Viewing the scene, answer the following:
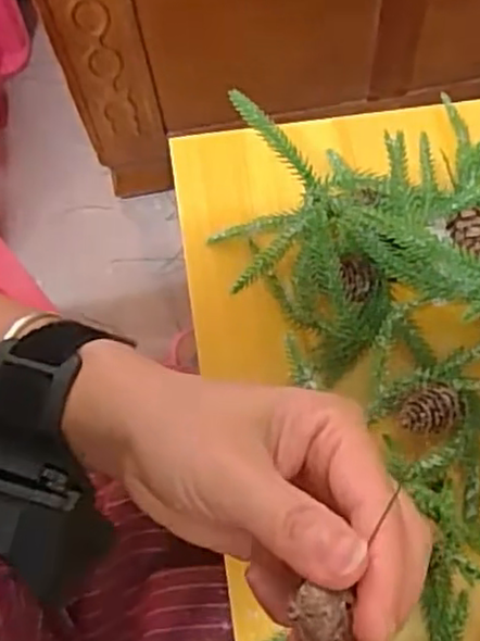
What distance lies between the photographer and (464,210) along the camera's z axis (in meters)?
0.359

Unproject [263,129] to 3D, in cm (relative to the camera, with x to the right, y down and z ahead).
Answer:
(1.3, -10.0, 38.6)

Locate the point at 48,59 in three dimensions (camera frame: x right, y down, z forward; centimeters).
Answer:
(-29.0, -40.1, 116.2)

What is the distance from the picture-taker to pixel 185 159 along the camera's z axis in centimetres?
44.0

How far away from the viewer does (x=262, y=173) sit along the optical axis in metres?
0.430

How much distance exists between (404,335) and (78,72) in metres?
0.568

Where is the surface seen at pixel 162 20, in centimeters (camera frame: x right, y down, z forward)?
(-7.6, -30.3, 75.4)

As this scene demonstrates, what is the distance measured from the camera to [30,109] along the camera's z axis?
1.174 m

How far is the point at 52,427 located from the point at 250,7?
0.594 metres

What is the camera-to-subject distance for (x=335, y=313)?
1.200ft

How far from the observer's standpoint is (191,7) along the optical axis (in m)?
0.741

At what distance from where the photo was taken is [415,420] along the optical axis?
33.7 cm

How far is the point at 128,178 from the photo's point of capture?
102.0 centimetres

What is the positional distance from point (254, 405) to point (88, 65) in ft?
2.148

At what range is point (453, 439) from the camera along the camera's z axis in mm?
343
